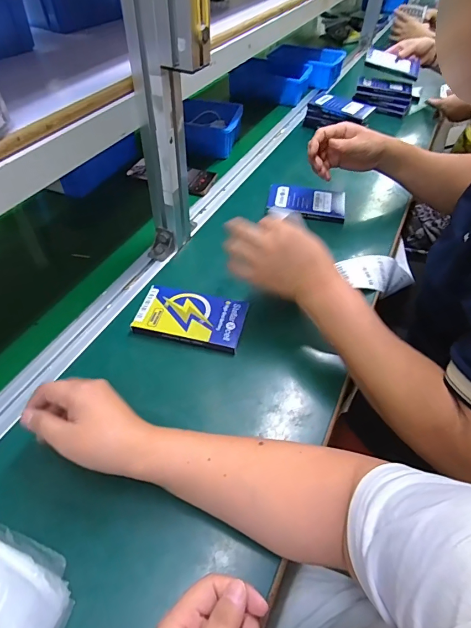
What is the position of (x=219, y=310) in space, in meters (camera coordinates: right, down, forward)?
(-0.020, -0.004, 0.495)

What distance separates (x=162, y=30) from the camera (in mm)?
382

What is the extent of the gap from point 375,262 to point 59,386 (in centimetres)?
45.3

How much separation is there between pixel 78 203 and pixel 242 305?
0.395 metres

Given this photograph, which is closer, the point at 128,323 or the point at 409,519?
the point at 409,519

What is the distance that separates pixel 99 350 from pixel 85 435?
0.526ft

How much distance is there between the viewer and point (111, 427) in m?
0.328

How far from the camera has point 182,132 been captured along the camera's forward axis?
48.2cm

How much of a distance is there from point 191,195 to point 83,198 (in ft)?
0.634

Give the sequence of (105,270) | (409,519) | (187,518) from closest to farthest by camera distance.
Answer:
(409,519), (187,518), (105,270)

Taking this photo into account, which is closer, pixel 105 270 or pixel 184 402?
pixel 184 402

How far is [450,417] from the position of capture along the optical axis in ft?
1.078

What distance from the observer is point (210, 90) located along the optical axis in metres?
1.012

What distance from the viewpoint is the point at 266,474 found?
31.7 cm

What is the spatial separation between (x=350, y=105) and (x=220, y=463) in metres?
0.850

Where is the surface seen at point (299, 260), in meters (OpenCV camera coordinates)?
(0.069, -0.058, 0.413)

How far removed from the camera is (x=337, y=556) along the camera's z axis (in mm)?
302

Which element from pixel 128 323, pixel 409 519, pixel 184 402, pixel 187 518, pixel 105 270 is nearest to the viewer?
pixel 409 519

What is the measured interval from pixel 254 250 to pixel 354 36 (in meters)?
1.358

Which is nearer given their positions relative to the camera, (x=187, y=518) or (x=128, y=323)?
(x=187, y=518)

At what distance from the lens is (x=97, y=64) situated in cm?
55.9

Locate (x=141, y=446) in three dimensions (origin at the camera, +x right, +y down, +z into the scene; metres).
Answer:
(-0.080, 0.113, 0.325)

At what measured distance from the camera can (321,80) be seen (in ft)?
3.414
